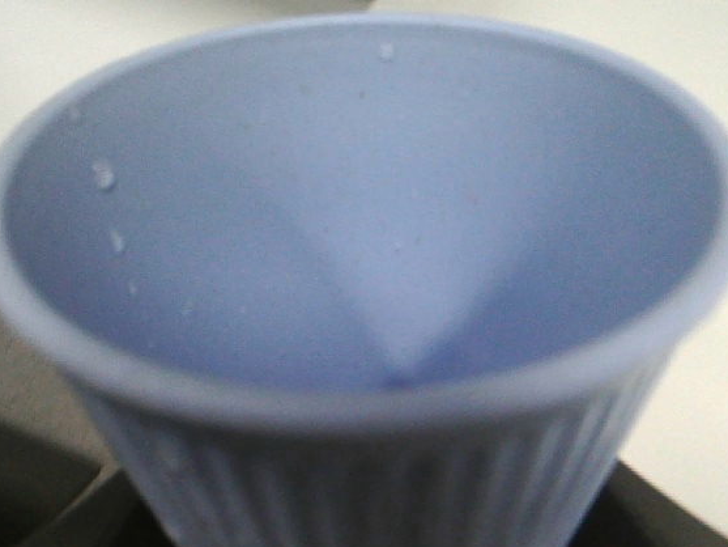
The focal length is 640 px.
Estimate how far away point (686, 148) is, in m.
0.08
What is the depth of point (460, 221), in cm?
11.2
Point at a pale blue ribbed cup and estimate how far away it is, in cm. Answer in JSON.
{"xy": [362, 275], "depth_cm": 12.0}
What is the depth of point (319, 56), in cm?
10.1
